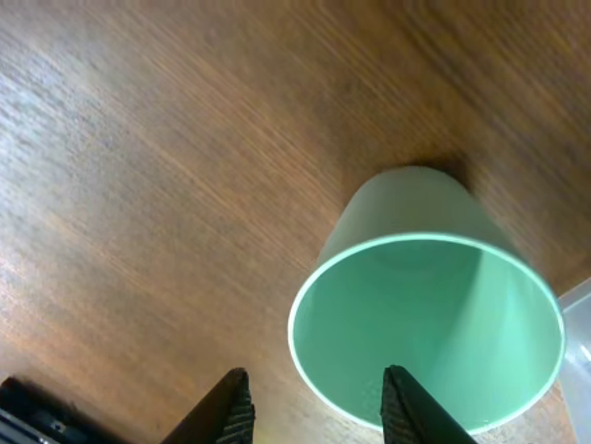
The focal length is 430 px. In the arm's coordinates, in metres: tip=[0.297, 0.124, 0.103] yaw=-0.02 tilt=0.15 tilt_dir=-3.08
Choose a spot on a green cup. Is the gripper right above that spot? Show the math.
Green cup: pixel (423, 298)
Where the gripper would land: (357, 201)
Gap right in the picture ≈ 0.032 m
Gap up in the picture ≈ -0.032 m
Picture right, in the arm's axes = (cos(yaw), sin(yaw)) = (cos(-0.02), sin(-0.02)) = (1.000, -0.020)
Picture up, in the arm's axes = (-sin(yaw), cos(yaw)) = (0.020, 1.000)
Move = gap right × picture right + gap up × picture up = 0.032 × (1.000, -0.020) + (-0.032) × (0.020, 1.000) = (0.031, -0.033) m
Goal = tip + move = (0.297, 0.124) + (0.031, -0.033) = (0.328, 0.091) m
Distance to move = √(0.031² + (-0.033)²) = 0.045 m
Lined up (within 0.02 m)? 0.045 ≥ 0.02, so no
